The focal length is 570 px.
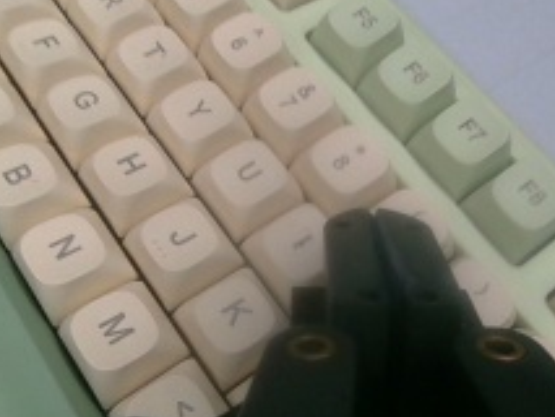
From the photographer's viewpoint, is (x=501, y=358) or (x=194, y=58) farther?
(x=194, y=58)

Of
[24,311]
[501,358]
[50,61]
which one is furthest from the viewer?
[50,61]

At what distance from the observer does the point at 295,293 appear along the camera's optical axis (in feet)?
0.308

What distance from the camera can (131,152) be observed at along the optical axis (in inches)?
4.69

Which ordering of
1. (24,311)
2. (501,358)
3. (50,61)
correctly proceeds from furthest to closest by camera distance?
(50,61) > (24,311) > (501,358)

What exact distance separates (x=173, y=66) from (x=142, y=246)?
44 mm

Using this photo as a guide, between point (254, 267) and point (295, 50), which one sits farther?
point (295, 50)

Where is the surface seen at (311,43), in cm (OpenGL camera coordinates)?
(0.9, 4.1, -14.3)

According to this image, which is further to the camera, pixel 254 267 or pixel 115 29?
pixel 115 29

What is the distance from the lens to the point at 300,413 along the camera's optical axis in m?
0.059

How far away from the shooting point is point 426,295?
0.075 meters

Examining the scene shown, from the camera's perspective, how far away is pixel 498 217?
11.6 cm

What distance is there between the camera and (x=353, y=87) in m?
0.136

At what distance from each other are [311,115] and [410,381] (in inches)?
2.63

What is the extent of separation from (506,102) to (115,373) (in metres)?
0.148

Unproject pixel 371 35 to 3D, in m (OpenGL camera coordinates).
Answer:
(0.022, 0.041, -0.134)

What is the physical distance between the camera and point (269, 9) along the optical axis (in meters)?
0.148

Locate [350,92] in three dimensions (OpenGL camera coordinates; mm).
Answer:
(18, 27, -136)

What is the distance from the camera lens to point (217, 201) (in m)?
0.118

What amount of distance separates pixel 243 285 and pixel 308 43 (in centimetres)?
6.8

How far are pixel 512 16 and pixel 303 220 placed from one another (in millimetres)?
141

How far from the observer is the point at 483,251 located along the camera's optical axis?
117 mm

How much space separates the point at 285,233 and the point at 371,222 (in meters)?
0.022
